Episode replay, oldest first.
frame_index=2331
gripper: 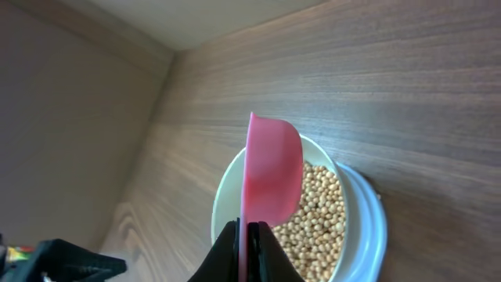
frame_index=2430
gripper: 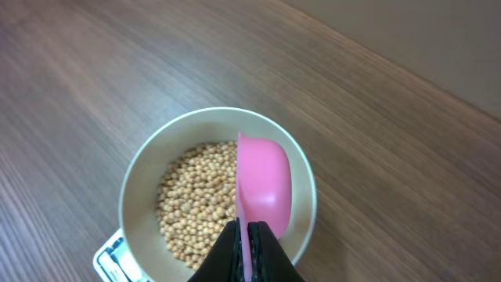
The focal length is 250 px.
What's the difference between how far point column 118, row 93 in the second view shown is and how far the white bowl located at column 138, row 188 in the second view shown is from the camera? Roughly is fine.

About 6 inches

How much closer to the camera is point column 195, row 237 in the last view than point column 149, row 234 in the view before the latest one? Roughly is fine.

16 inches

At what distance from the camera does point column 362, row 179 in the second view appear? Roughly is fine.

About 13 inches

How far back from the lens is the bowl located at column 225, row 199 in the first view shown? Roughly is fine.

About 12 inches

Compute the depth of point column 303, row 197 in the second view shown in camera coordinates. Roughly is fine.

About 9 inches

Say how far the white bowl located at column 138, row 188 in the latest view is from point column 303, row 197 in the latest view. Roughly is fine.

About 6 inches

